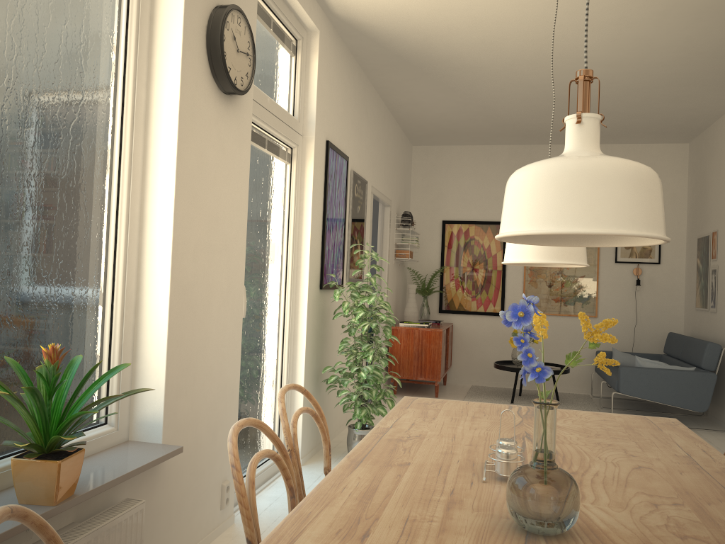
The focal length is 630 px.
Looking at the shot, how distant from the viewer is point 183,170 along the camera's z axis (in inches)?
94.6

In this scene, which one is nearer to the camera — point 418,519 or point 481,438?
point 418,519

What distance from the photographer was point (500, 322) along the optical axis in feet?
24.6

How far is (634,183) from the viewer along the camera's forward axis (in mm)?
778

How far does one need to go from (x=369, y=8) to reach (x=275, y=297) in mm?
1926

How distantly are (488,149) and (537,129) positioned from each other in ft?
2.95

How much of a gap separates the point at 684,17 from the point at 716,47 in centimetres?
63

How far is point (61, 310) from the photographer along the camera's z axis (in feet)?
6.65

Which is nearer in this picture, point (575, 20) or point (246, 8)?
point (246, 8)

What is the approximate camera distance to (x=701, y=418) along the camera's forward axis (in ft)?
19.8

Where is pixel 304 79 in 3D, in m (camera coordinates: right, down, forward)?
(-0.37, -1.19, 3.99)

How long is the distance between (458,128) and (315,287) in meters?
3.51

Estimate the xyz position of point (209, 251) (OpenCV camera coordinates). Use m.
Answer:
(-0.64, -0.07, 2.63)

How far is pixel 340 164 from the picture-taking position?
4531 mm

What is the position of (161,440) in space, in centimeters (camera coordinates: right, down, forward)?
(-75, 64, 232)

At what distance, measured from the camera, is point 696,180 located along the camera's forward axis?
267 inches

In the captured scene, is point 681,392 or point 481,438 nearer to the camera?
point 481,438

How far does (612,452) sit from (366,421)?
2.58 meters

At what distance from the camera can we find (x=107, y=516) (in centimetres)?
189

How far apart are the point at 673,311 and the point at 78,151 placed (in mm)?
6757

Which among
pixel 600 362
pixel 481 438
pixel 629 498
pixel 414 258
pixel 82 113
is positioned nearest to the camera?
pixel 600 362

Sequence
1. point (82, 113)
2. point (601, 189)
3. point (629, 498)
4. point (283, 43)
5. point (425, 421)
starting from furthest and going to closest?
point (283, 43) > point (82, 113) > point (425, 421) > point (629, 498) > point (601, 189)

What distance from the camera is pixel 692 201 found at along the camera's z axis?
6.88 meters
